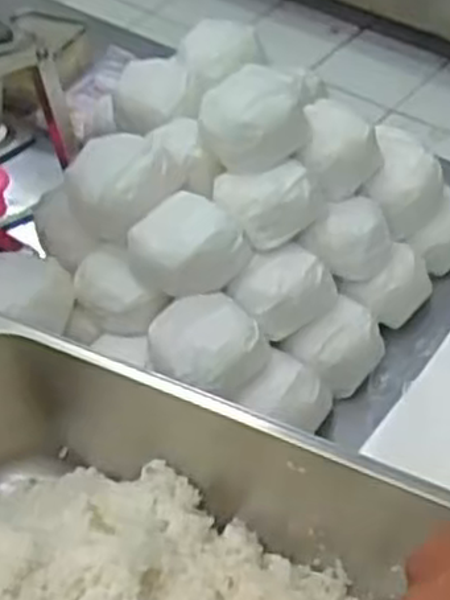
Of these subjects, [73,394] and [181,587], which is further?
[73,394]

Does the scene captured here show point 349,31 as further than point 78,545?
Yes

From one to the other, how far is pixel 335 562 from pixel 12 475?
0.253 m

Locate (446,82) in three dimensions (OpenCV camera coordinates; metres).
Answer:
(0.618, -0.607, 2.533)

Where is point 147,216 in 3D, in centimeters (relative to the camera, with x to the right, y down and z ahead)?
(-5.9, -6.4, 71.8)

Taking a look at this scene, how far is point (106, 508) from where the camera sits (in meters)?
0.621

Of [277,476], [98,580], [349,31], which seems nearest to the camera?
[98,580]

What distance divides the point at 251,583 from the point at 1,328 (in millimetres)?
239

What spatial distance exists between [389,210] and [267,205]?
0.130 m

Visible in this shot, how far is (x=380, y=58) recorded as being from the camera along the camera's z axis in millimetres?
2597

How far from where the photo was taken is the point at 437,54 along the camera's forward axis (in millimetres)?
2550

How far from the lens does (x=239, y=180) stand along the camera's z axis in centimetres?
73.5

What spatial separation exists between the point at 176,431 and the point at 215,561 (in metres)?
0.092

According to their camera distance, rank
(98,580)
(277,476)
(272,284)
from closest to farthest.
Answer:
(98,580) < (277,476) < (272,284)

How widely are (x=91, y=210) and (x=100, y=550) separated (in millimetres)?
277

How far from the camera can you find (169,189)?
0.757 m

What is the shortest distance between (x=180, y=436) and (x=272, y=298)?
0.129 metres

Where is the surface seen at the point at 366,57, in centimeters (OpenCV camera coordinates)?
(40.0, -68.7, 259.3)

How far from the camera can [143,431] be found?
66.6 centimetres

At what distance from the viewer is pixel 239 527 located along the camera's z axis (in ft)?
2.092

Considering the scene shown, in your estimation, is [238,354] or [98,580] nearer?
[98,580]

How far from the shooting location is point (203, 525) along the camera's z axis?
0.626m

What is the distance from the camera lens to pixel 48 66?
75.0cm
